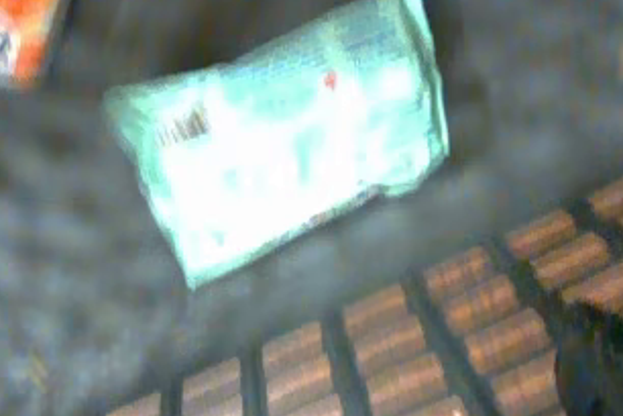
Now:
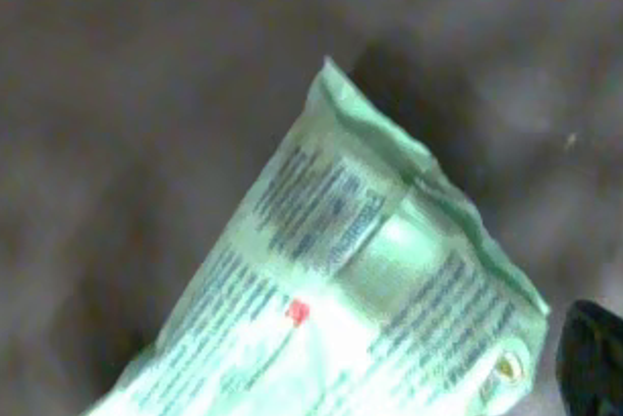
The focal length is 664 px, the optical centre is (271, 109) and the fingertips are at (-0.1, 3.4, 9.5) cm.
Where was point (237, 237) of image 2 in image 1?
[317, 27]
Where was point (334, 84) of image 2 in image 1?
out of view
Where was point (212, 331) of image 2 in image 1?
[282, 66]
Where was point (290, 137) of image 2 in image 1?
out of view
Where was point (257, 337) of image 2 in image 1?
[303, 80]
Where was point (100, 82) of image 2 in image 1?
out of view
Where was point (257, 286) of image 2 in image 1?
[320, 54]
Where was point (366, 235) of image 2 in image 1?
[388, 58]
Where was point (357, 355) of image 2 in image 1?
[348, 120]
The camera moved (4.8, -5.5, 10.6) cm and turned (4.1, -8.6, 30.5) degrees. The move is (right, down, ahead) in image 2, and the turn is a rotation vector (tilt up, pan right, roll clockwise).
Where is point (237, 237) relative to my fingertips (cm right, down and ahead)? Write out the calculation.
Match in image 1: (317, 27)
Lens distortion: small
Without the rotation = (317, 27) rotated by (-4.1, 8.6, -30.5) degrees = (377, 34)
Shift in y = 34 − 237 = -203 px
Pixels from centre = 34 − 109 = -75 px
Depth = (focal length × move down − pixels from centre × move ahead) ÷ shift = (664 × (-5.5) − (-75) × 10.6) ÷ (-203) = (-3652 − (-795)) ÷ (-203) = -2857 ÷ (-203) = 14.1 cm
Right of the camera = (x − centre x) × depth ÷ focal length = (237 − 271) × 14.1 ÷ 664 = -0.7 cm
Down from the camera = (y − centre y) × depth ÷ focal length = (237 − 109) × 14.1 ÷ 664 = 2.7 cm
From the fingertips = (right, down, depth) − fingertips = (-0.7, 2.7, 14.1) − (-0.1, 3.4, 9.5) = (-0.6, -0.7, 4.6) cm
Between the fingers? no
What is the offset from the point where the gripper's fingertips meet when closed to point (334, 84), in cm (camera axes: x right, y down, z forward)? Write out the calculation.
Match in image 1: out of view, so can't triangulate
Depth by eye ≈ 14.6 cm
Right of the camera = (x − centre x) × depth ÷ focal length = (334 − 271) × 14.6 ÷ 664 = 1.4 cm
Down from the camera = (y − centre y) × depth ÷ focal length = (84 − 109) × 14.6 ÷ 664 = -0.5 cm
From the fingertips = (right, down, depth) − fingertips = (1.4, -0.5, 14.6) − (-0.1, 3.4, 9.5) = (1.5, -3.9, 5.1) cm
Between the fingers? no
